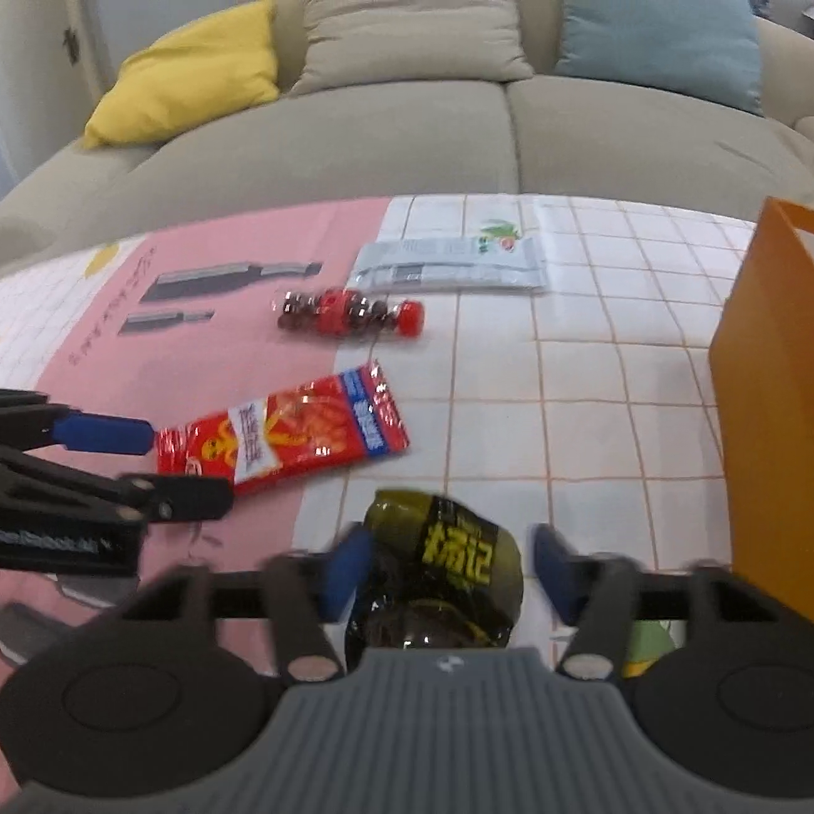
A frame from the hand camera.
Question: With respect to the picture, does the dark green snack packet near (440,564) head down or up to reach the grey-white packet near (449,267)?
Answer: up

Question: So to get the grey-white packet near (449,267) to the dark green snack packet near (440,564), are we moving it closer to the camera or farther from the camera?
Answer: closer

